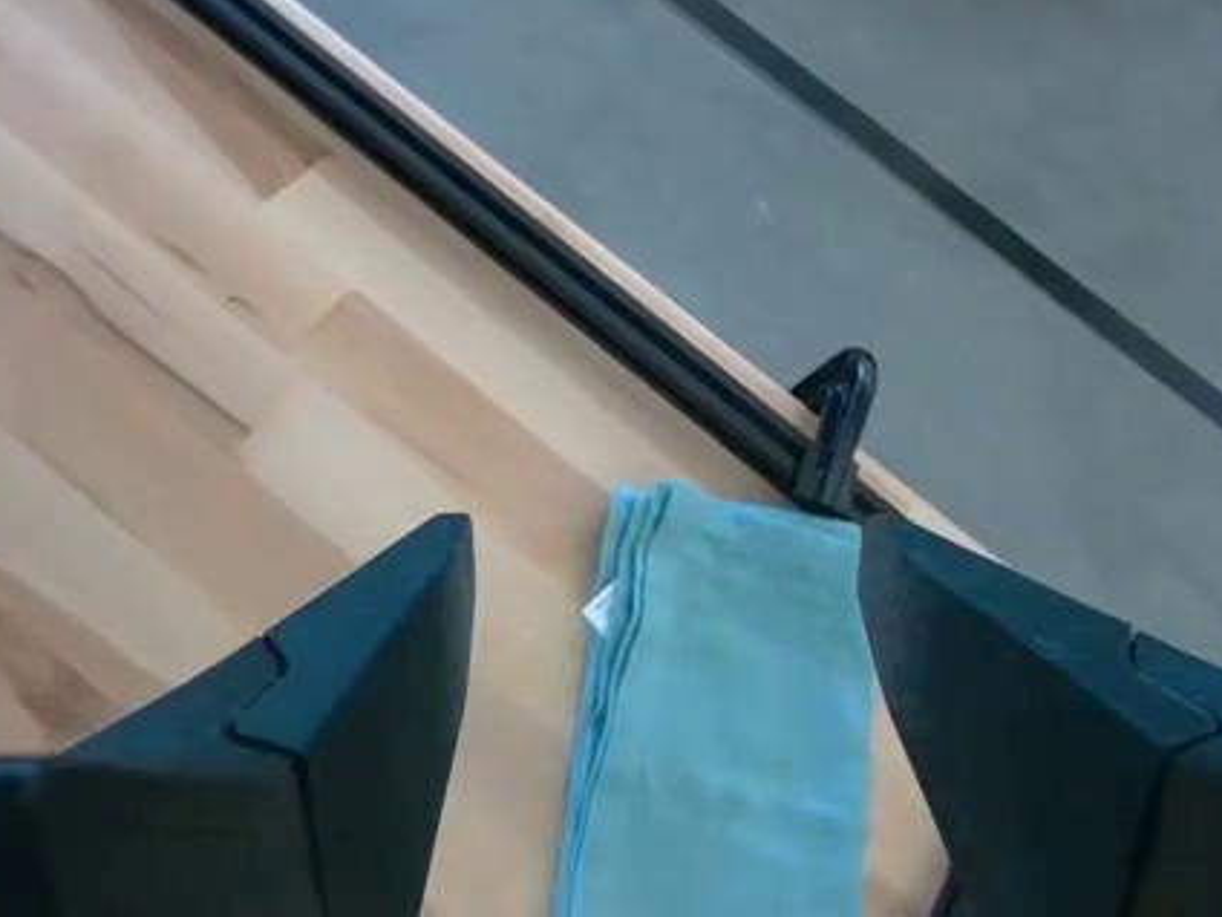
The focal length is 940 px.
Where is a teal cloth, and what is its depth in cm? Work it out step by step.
Position in the image: (719, 768)
Endpoints: (582, 699), (870, 709)
Span in the image = √((870 − 582)² + (709 − 699)²) = 288 px
Physical span ≈ 12.0 cm
Depth = focal length × physical span / span in the image = 940 × 12.0 / 288 = 39.2 cm
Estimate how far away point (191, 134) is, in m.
0.408
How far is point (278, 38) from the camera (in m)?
0.423
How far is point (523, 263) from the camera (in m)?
0.416
